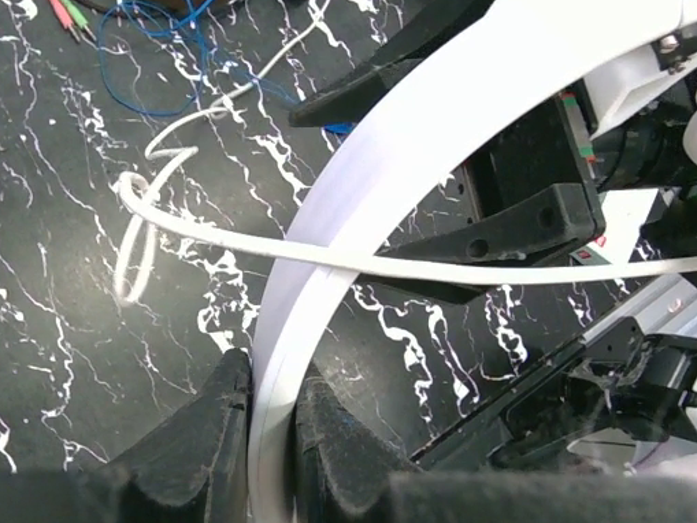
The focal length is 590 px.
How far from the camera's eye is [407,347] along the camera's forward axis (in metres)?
0.57

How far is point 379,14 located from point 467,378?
37.4 centimetres

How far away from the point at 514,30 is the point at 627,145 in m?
0.23

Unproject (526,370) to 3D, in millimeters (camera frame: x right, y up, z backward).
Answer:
(180, -112, -623)

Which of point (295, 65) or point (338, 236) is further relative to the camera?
point (295, 65)

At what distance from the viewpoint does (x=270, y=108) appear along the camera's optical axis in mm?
551

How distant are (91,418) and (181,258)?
0.15m

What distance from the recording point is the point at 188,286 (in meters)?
0.50

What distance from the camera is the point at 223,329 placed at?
503mm

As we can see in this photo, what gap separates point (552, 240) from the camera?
23.6cm

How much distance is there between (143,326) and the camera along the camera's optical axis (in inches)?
18.73

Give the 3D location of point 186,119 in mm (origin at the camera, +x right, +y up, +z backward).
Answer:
(-143, 125, -516)

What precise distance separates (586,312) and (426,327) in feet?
0.65

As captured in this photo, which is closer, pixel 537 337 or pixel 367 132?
pixel 367 132

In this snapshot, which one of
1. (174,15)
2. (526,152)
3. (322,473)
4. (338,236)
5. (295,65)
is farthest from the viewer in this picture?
(295,65)

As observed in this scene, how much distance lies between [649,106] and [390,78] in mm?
119

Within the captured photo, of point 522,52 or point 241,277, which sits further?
point 241,277

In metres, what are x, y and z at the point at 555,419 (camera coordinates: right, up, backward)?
(0.203, -0.157, -0.604)

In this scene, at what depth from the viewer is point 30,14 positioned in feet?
1.56

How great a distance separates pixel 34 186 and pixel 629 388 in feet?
1.74

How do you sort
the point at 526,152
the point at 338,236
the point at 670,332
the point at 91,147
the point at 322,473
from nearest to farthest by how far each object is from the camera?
the point at 322,473
the point at 338,236
the point at 526,152
the point at 91,147
the point at 670,332

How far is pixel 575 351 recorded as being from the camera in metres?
0.65

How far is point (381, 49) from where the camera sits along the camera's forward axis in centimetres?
30.8
